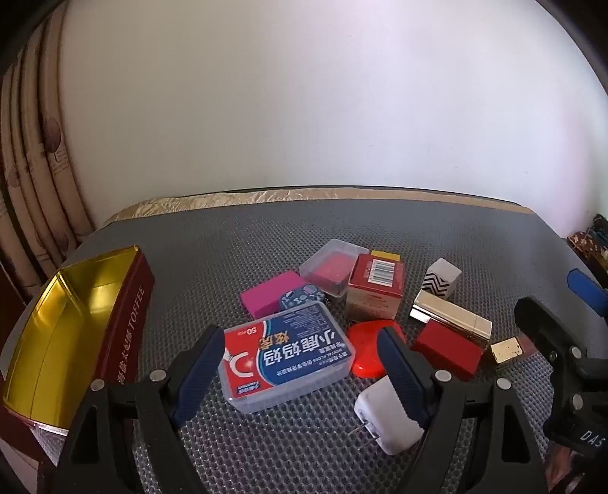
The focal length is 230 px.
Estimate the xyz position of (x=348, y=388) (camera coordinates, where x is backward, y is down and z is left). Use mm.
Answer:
(-169, 106, -40)

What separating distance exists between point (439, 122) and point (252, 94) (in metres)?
0.39

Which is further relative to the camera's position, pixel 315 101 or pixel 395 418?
pixel 315 101

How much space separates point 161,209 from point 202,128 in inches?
8.90

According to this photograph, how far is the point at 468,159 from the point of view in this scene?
1.174 ft

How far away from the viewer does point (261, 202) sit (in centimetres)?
46.8

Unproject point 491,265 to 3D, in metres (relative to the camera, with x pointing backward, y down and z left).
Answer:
(-0.279, 0.007, -0.305)

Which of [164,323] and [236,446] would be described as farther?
[164,323]

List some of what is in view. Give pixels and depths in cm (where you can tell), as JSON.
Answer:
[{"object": "red carton", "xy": [374, 288], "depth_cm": 18.3}, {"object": "pink box", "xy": [269, 296], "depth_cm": 22.4}, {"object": "tin", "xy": [133, 311], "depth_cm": 19.8}, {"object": "clear case", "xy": [331, 266]}, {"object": "floss box", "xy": [289, 357], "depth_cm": 15.1}]

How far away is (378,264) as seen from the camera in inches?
8.02

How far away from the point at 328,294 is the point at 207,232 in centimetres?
27.1

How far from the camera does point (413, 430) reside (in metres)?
0.11

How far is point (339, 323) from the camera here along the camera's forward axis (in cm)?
21.3

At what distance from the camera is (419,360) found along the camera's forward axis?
0.255 feet

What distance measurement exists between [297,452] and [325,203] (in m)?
0.40

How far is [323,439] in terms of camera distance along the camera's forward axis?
0.453ft

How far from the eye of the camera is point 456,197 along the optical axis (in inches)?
16.52

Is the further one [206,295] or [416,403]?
[206,295]
